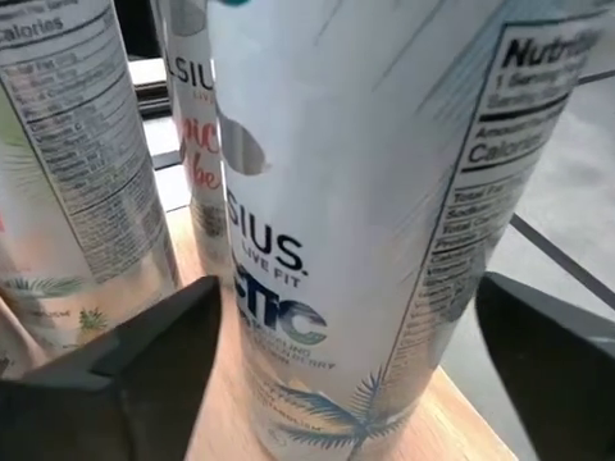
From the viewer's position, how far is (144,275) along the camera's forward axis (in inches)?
5.49

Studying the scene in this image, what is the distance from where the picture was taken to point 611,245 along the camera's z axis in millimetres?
1652

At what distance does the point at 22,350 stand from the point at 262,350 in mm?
105

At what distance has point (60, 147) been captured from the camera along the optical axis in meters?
0.094

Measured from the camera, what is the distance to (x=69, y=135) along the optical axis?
3.69 inches

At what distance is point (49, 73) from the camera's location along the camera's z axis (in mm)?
84

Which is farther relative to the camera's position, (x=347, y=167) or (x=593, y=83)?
(x=593, y=83)

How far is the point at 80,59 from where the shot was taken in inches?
3.47

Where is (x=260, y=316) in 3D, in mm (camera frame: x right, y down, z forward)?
(-10, 18, 87)

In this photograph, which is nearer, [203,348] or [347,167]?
[347,167]

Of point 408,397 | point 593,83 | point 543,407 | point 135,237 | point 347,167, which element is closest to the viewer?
point 347,167

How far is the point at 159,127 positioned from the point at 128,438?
531 mm

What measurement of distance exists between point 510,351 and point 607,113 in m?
3.016

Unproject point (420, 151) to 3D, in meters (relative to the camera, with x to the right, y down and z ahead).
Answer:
(0.015, -0.010, 0.055)

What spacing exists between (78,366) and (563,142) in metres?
2.585

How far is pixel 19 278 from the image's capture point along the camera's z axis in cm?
11.5

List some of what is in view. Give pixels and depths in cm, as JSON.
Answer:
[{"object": "board", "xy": [470, 429], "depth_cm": 14.6}]

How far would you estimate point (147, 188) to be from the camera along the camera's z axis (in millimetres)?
128
